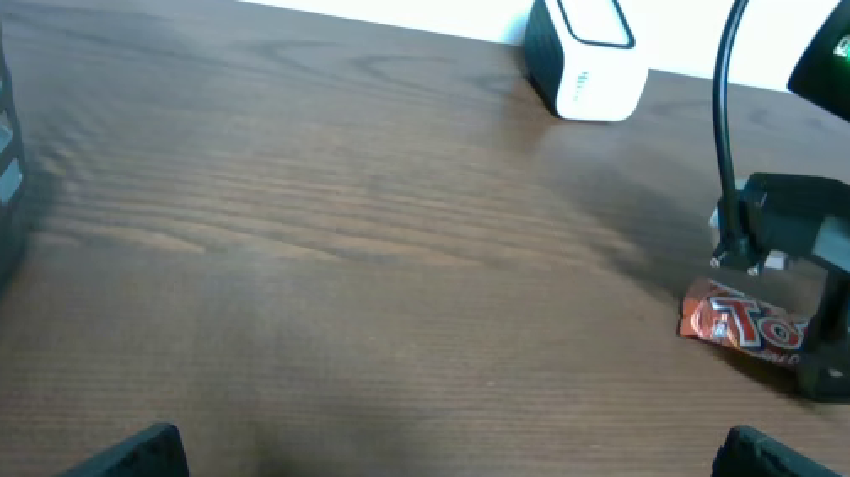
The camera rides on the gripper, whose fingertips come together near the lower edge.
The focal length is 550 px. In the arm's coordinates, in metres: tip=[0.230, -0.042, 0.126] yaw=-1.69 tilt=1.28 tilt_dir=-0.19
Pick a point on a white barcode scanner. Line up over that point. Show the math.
White barcode scanner: pixel (587, 68)
Going straight down, the gripper lands: below the image
Error right in the image: about 0.140 m
Error up in the image: about 0.410 m
Image right, in the arm's axes = (cos(yaw), sin(yaw)) = (cos(-1.69), sin(-1.69)) = (-0.119, -0.993)
Image up, in the arm's axes = (-sin(yaw), cos(yaw)) = (0.993, -0.119)
Move = error right * image right + error up * image up = 0.140 * (-0.119, -0.993) + 0.410 * (0.993, -0.119) = (0.390, -0.188) m
Target = tip + move = (0.230, -0.042) + (0.390, -0.188) = (0.620, -0.230) m
Distance to move = sqrt(0.390^2 + (-0.188)^2) = 0.433 m
Lined up to begin with (within 0.02 m)? 0.433 >= 0.02, so no
